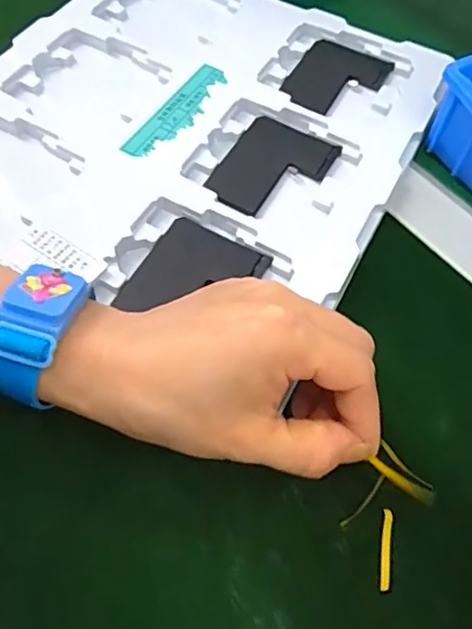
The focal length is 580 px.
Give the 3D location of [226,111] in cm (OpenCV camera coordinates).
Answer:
(-0.7, -13.6, 36.8)

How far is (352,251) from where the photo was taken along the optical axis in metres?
0.324

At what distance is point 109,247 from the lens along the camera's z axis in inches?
12.17

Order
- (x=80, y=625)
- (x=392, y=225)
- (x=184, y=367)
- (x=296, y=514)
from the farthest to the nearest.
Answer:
(x=392, y=225) → (x=296, y=514) → (x=80, y=625) → (x=184, y=367)

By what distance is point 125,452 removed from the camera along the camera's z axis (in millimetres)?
273

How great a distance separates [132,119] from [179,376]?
21.2 cm

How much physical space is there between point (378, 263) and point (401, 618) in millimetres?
174

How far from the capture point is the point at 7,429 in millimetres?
272

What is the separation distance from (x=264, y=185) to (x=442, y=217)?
0.115 meters

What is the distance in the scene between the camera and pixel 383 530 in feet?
0.869

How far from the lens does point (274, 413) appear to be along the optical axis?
9.02 inches

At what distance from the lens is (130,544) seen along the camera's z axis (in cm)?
25.4

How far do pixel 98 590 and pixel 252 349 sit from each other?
0.398 feet

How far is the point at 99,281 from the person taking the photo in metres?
0.304

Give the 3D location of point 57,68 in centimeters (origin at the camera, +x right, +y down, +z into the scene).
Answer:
(-12.8, -17.7, 38.8)

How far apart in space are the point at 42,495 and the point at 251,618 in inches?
3.99

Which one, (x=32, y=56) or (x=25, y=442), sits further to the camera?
(x=32, y=56)

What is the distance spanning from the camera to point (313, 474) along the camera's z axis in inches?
9.17

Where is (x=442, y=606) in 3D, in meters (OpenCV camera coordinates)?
(0.084, 0.118, 0.255)

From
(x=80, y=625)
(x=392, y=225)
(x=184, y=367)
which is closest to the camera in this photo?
(x=184, y=367)

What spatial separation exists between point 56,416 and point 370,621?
16.0 centimetres

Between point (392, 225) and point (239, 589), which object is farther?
point (392, 225)

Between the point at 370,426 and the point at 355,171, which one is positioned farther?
the point at 355,171
